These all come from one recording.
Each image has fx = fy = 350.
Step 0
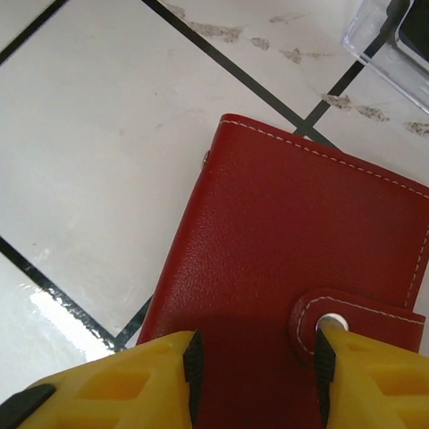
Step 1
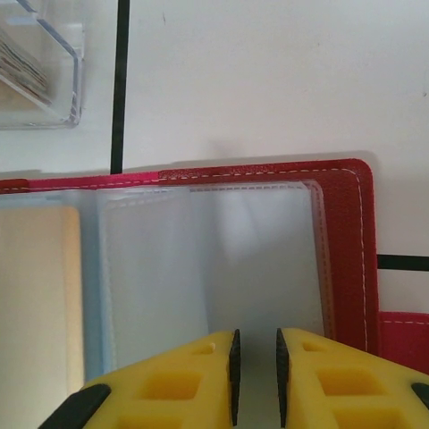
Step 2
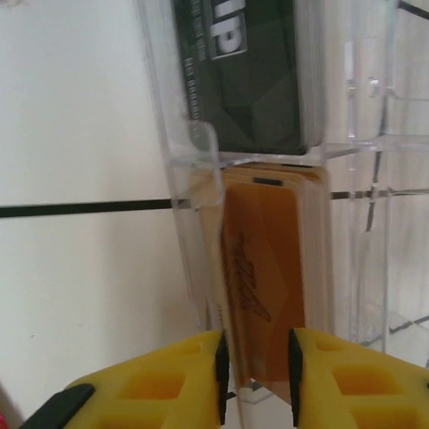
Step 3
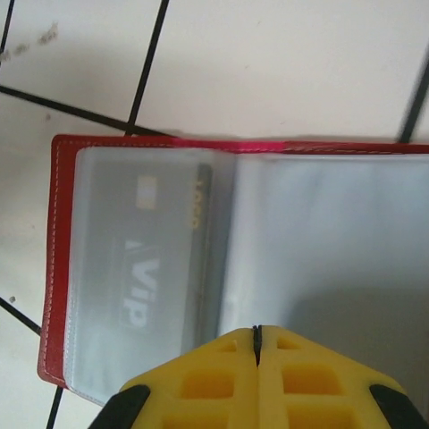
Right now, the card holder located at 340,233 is 4 cm from the gripper tips.
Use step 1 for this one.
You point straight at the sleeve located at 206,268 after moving 1 cm to the left and 2 cm up.
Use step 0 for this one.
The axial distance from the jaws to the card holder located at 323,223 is 3 cm.
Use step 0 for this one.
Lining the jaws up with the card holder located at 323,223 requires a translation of 2 cm to the right and 2 cm up.
